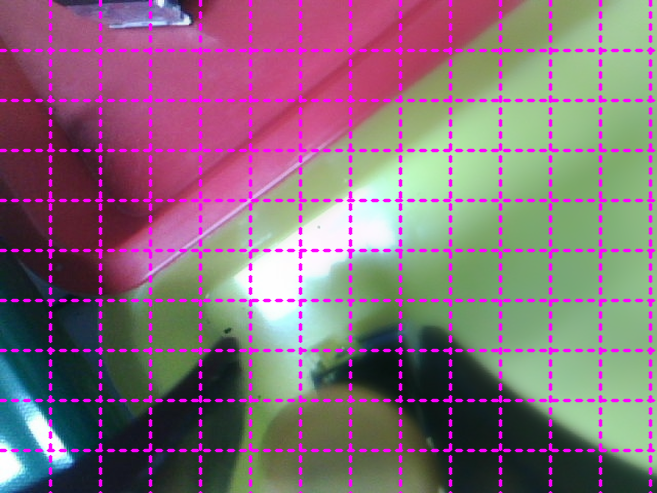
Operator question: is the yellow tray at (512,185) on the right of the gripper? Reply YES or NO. YES
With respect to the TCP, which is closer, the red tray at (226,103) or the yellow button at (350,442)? yellow button
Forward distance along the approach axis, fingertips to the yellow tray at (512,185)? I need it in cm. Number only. 6.3
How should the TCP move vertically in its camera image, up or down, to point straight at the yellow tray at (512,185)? up
